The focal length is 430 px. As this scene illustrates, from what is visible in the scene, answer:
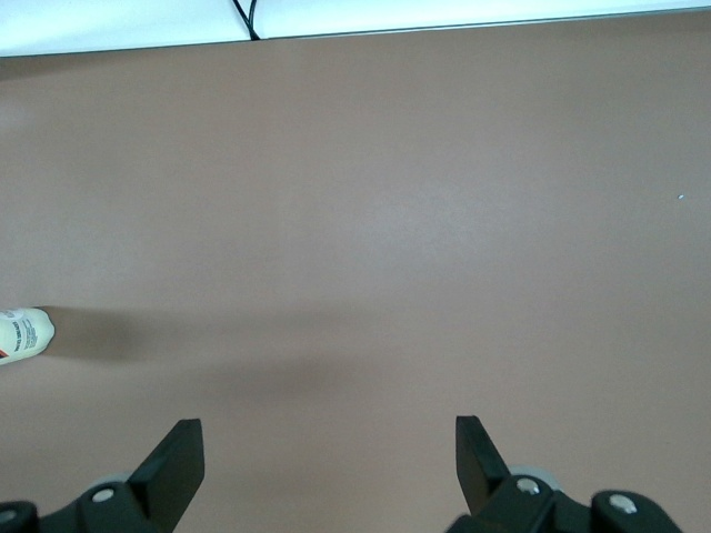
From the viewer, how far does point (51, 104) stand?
0.63 meters

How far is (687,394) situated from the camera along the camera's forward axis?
617 mm

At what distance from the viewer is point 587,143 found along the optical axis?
0.61 m

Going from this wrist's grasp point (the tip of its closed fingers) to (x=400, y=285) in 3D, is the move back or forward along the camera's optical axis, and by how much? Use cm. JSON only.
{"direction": "forward", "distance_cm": 45.7}

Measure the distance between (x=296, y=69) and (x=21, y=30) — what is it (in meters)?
0.37

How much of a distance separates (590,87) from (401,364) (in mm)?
482

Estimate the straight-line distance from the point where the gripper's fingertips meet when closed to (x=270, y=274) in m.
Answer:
0.48

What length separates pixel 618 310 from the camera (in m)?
0.62

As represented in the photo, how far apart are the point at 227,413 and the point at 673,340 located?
0.66 m

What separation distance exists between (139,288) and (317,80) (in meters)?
0.40

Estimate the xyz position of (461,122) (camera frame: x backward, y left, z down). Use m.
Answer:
(-0.614, -0.148, -0.209)

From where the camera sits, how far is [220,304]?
24.68 inches

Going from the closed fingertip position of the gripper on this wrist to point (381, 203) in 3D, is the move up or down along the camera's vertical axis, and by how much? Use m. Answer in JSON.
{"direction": "up", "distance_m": 0.152}

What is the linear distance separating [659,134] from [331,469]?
2.219ft

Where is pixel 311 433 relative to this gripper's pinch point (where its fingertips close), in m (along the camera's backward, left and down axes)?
(-0.465, 0.057, 0.183)

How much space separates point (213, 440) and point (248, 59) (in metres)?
0.56

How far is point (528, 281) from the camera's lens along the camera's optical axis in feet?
2.03

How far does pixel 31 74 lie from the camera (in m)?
0.63

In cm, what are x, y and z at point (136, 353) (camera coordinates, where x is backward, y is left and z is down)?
(-63.1, 32.8, 12.6)

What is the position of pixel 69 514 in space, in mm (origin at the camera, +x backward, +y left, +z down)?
(-100, 68, 58)

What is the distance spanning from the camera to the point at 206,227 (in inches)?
24.61

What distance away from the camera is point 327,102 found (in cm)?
61.8
